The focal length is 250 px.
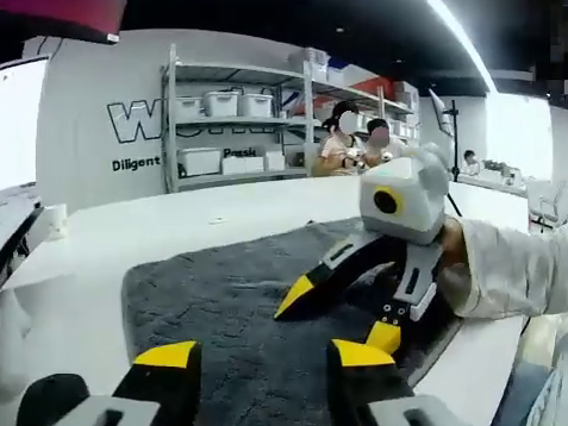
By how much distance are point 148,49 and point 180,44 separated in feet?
1.289

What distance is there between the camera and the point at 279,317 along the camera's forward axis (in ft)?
0.708

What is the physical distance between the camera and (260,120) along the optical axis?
240.4 centimetres

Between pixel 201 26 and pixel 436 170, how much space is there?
11.040ft

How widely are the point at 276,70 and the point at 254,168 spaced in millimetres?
1146

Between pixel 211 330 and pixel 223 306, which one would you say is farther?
pixel 223 306

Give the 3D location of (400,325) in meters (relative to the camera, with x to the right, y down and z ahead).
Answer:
(0.085, 0.077, 0.152)

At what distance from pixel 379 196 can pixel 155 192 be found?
2.731 metres

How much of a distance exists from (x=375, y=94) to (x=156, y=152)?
4.130 m

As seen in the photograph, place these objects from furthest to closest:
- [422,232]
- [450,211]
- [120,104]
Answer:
1. [120,104]
2. [450,211]
3. [422,232]

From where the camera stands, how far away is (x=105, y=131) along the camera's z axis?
6.691 feet

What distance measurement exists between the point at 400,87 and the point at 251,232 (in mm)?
5440

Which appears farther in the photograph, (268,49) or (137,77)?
(268,49)

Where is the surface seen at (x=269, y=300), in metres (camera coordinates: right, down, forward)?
(-0.014, 0.089, 0.247)

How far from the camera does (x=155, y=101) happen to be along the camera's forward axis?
7.563ft

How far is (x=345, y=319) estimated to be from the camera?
21.2 cm

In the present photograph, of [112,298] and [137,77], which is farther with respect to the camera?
[137,77]

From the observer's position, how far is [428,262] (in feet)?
0.596

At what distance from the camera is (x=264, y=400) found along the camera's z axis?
12.6 centimetres

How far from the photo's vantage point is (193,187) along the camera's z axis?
8.442 feet

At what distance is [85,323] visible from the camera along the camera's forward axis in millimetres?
181

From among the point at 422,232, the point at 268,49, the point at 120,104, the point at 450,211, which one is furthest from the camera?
the point at 268,49

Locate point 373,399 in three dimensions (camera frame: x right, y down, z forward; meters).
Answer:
(0.032, 0.060, 0.063)
